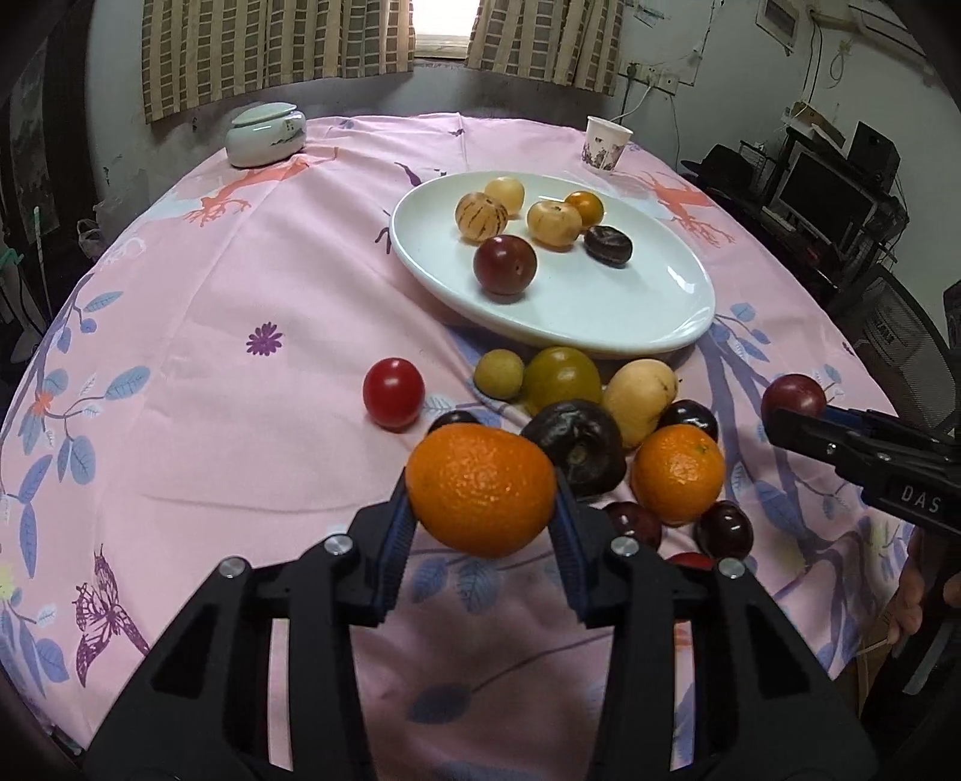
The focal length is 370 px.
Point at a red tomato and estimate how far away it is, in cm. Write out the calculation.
Position in the image: (391, 383)
Opposite edges: (394, 357), (394, 429)
Apparent span = 429 − 357 = 72 px
Actual span ≈ 3.3 cm
Distance = focal length × actual span ÷ apparent span = 370 × 3.3 ÷ 72 = 17.0 cm
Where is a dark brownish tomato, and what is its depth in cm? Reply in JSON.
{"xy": [635, 521], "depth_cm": 13.2}
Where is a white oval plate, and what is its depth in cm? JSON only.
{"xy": [655, 304], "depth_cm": 26.1}
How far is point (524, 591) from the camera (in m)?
0.131
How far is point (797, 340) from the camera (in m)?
0.274
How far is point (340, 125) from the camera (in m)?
0.539
